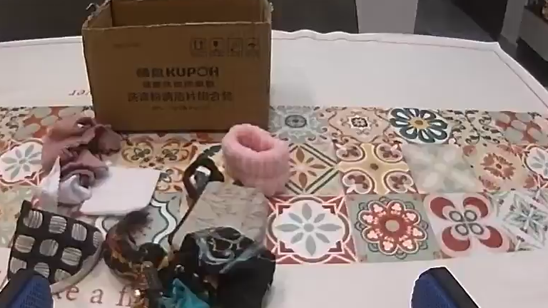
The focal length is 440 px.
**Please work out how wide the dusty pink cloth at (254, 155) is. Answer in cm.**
Roughly 7.9 centimetres.

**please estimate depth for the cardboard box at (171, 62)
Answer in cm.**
Roughly 52.3 centimetres.

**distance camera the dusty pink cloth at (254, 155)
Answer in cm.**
Roughly 46.3 centimetres.

